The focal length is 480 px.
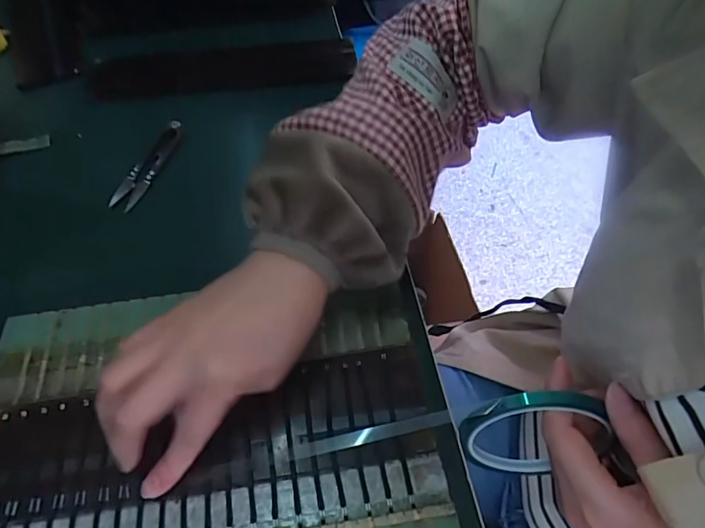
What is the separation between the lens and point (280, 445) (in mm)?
276

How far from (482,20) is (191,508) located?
1.094ft

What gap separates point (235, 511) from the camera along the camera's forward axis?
10.12 inches

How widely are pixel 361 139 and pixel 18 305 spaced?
26.4 centimetres

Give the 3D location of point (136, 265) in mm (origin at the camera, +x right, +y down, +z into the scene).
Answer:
(-186, 2, 411)

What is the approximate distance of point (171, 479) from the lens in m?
0.257

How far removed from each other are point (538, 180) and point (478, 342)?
1.101 metres

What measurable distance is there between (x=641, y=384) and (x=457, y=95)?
0.211 meters

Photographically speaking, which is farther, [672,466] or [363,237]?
[363,237]

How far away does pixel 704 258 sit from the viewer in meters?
0.190

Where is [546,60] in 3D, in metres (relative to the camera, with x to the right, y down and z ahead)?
(0.112, -0.118, 0.279)

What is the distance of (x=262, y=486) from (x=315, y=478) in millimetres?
29

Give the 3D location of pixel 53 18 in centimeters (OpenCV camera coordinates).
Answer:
(-32.5, -26.7, 51.9)

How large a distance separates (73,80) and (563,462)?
519mm

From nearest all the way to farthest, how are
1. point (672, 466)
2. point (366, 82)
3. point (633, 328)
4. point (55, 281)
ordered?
point (672, 466) < point (633, 328) < point (366, 82) < point (55, 281)

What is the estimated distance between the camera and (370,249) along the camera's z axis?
0.917 feet

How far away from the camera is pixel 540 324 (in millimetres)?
452

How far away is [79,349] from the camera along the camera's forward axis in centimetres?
31.2

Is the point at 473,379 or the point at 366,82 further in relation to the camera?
the point at 473,379

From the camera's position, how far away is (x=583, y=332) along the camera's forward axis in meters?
0.279

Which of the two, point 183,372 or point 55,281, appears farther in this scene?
point 55,281

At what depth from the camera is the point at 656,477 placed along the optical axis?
0.690 feet

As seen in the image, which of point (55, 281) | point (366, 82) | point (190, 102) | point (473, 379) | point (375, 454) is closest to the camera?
point (375, 454)
